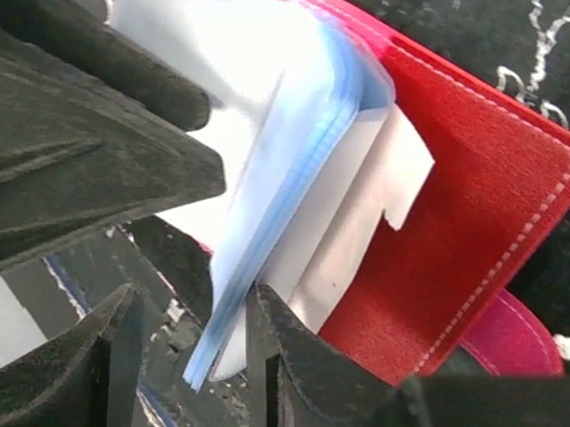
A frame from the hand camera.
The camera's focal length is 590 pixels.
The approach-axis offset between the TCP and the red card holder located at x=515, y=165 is 1.5 centimetres.
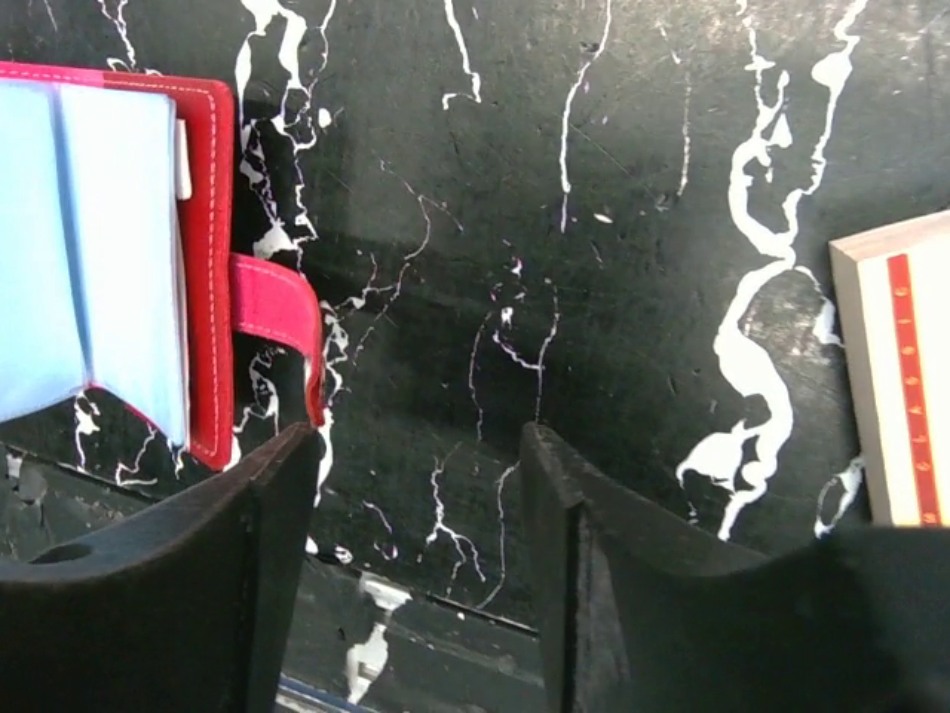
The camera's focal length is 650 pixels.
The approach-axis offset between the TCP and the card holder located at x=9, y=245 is 5.6 centimetres.
